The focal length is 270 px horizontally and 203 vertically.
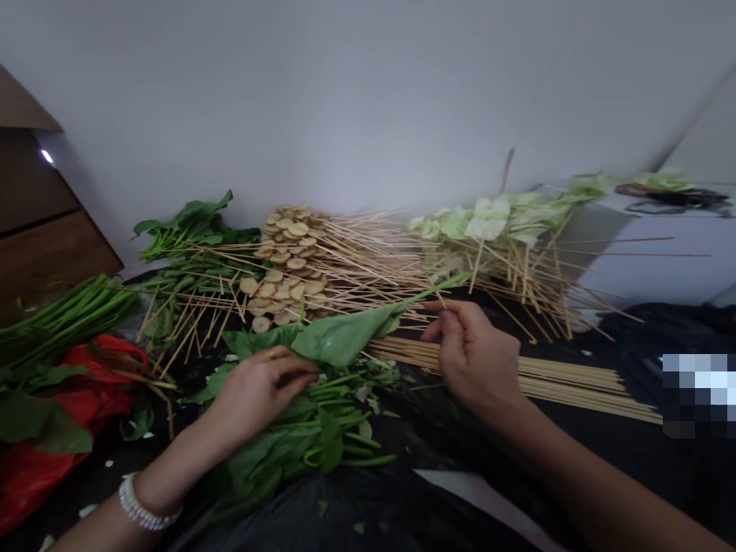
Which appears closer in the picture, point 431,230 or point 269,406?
point 269,406

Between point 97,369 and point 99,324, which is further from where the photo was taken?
point 99,324

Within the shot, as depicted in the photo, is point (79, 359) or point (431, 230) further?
point (431, 230)

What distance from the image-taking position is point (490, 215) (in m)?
0.516

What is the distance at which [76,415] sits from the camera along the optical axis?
0.749ft

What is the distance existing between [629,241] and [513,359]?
33.6cm

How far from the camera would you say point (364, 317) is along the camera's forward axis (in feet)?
0.818

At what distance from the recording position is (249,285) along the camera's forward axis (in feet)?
1.304

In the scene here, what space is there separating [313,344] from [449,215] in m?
0.401

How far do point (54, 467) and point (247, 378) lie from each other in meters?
0.204

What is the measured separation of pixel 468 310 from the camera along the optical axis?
26.0cm

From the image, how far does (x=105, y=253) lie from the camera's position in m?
0.506

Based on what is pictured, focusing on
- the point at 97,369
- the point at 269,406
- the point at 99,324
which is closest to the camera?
the point at 269,406

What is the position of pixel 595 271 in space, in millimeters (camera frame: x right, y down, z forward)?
(320, -8, 483)

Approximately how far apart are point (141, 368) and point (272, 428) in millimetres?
206

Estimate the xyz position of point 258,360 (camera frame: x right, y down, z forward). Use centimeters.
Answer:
(-11.2, 11.5, 26.1)

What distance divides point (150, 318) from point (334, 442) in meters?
0.350

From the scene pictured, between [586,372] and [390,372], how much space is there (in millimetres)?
250

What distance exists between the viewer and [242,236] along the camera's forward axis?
54.3cm

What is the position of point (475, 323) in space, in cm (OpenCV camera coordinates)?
(8.6, 5.3, 25.4)

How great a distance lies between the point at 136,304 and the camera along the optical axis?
0.391 meters

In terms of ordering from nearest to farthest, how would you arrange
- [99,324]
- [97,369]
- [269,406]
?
1. [269,406]
2. [97,369]
3. [99,324]

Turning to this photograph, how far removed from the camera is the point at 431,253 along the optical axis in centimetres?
63.0
